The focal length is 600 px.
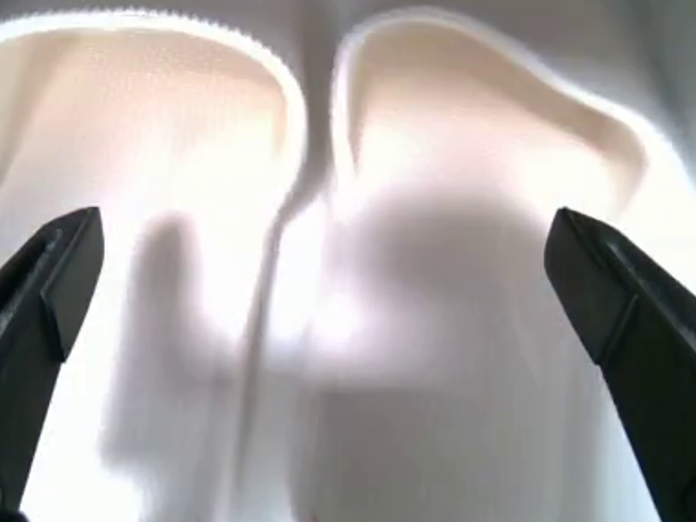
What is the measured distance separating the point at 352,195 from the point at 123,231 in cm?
6.1

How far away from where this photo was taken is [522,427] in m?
0.147

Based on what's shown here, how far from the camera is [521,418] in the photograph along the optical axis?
0.485ft

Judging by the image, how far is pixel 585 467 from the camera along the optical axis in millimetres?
149

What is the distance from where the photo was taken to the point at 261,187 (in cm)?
16.3

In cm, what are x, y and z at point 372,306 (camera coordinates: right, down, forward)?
(0.6, 1.1, 15.0)

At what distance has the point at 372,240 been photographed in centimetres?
15.8

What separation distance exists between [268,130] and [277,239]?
0.032 m

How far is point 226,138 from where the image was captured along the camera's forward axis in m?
0.167

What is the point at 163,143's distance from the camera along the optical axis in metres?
0.164

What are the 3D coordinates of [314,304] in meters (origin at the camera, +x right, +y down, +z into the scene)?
(-0.009, 0.011, 0.151)

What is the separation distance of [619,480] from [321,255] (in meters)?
0.091

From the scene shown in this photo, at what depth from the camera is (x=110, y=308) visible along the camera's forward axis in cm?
14.1

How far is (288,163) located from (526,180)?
0.067 metres

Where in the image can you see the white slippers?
(438,323)
